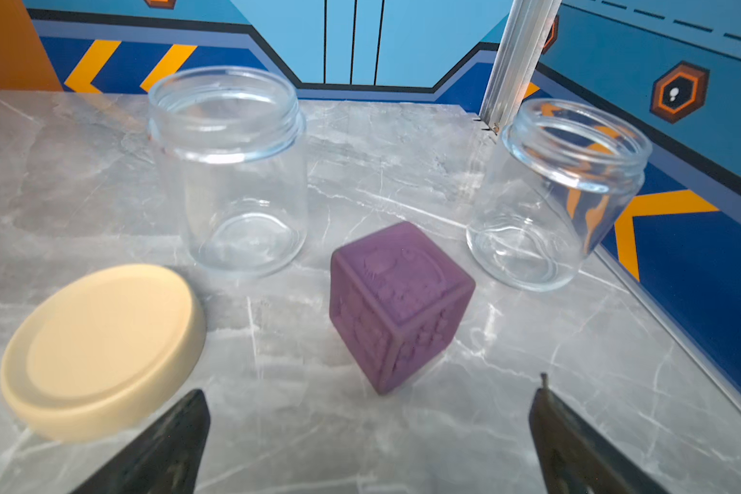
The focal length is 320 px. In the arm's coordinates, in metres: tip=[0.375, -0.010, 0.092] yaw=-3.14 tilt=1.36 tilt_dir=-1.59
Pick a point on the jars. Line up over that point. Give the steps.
Jars: at (232, 175)
Spot straight below the gripper: (354, 489)
Error right in the image ≈ -0.073 m
Error up in the image ≈ 0.102 m
Image right, in the arm's axes = (cos(yaw), sin(yaw)) = (cos(-3.14), sin(-3.14)) = (-1.000, -0.002)
Image up, in the arm's axes = (-sin(yaw), cos(yaw)) = (0.002, -1.000)
Move = error right × image right + error up × image up = -0.073 × (-1.000, -0.002) + 0.102 × (0.002, -1.000) = (0.073, -0.102) m
Target = tip + move = (0.375, -0.010) + (0.073, -0.102) = (0.448, -0.112) m
Distance to move = √(0.073² + (-0.102)²) = 0.125 m
Already lined up (within 0.02 m)? 0.125 ≥ 0.02, so no
